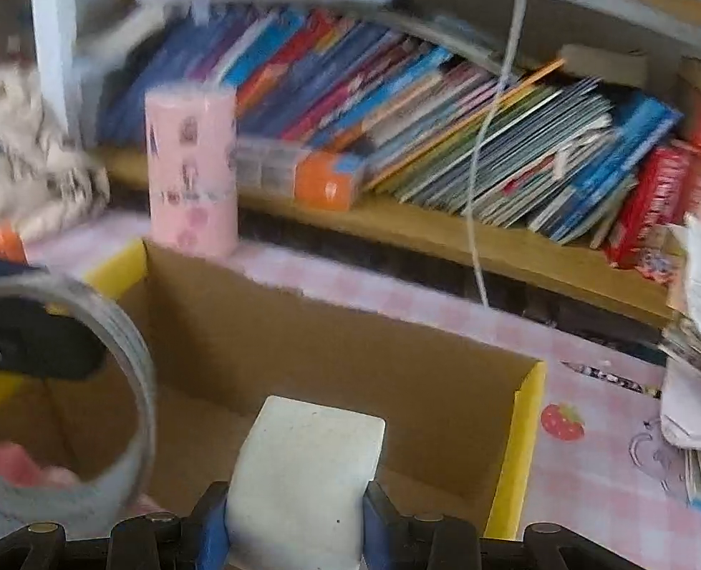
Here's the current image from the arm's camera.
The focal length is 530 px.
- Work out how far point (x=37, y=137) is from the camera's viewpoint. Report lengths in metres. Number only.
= 0.538
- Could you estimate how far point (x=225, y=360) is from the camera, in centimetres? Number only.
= 32.6
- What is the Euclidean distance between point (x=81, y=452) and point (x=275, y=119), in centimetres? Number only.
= 42.3
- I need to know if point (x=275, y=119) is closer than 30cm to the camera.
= No
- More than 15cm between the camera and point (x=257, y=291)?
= Yes
